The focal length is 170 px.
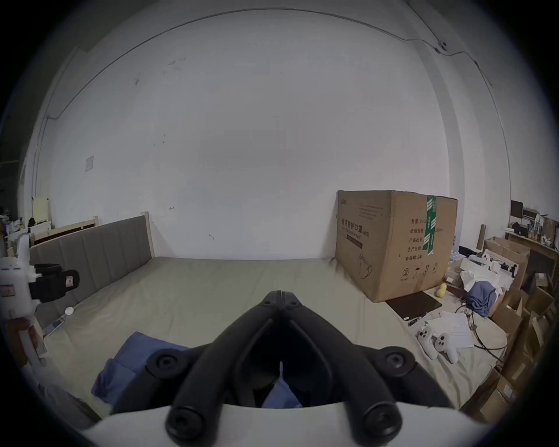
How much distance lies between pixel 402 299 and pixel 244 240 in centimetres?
105.5

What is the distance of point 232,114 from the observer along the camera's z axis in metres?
1.020

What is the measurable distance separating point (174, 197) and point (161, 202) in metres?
0.143

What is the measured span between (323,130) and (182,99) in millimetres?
1190

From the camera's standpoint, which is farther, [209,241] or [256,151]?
[209,241]

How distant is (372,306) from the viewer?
0.598 metres

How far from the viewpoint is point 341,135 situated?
105.6 cm

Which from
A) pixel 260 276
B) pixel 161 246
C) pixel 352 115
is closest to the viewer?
pixel 260 276

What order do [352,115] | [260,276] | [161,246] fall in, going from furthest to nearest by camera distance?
[161,246] > [352,115] > [260,276]

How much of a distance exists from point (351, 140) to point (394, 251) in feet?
2.898

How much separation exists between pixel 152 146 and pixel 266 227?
119.5cm

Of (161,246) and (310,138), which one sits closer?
(310,138)

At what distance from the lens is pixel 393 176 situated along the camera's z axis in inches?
43.42

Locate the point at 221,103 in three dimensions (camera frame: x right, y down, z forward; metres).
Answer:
(-0.440, -0.915, 0.999)

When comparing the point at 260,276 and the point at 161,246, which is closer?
the point at 260,276

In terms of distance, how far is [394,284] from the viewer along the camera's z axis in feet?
1.989

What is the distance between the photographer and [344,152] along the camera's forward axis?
1.079 m

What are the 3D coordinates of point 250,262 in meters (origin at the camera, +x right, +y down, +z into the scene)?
(-0.202, 0.269, 1.127)

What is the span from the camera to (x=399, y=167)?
1088 millimetres

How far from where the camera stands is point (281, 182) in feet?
3.674

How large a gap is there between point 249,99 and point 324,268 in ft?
4.349

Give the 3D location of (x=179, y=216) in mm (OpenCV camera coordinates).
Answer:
(-777, -53, 1140)

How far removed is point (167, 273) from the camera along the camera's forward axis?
34.51 inches
